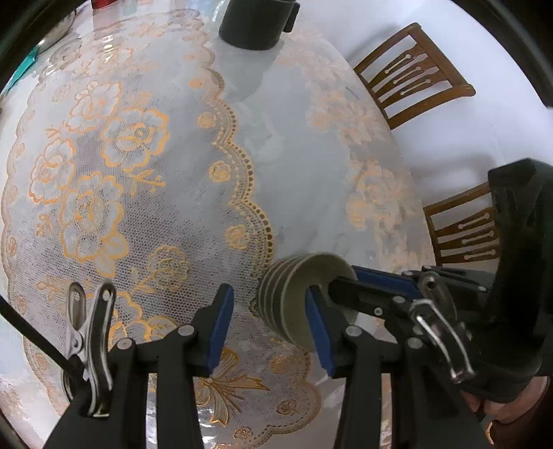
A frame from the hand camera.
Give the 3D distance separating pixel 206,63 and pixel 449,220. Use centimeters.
~90.0 centimeters
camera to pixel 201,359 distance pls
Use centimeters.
~6.7 centimeters
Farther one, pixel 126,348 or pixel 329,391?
pixel 329,391
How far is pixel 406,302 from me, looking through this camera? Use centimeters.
~9.3 centimeters
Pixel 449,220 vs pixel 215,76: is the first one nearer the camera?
nope
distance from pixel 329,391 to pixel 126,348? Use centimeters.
~20.9 centimeters
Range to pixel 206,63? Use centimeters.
~18.8 centimeters
